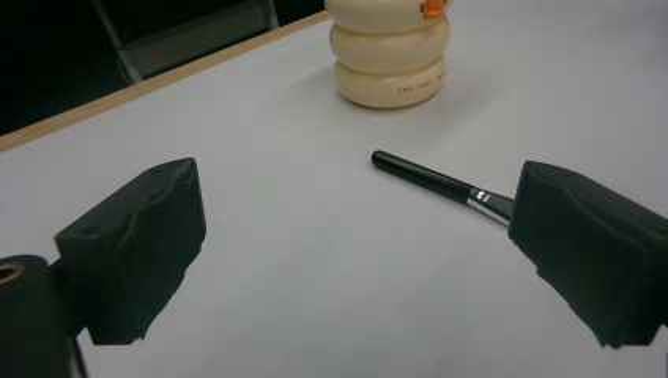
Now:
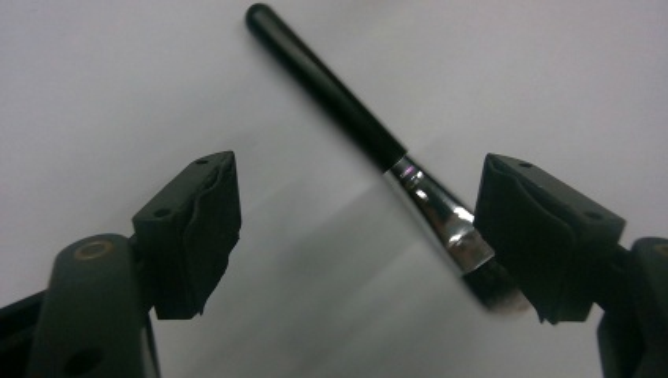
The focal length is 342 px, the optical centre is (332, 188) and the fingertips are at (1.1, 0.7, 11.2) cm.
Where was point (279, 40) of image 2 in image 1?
[392, 161]
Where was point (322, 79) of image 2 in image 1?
[421, 170]
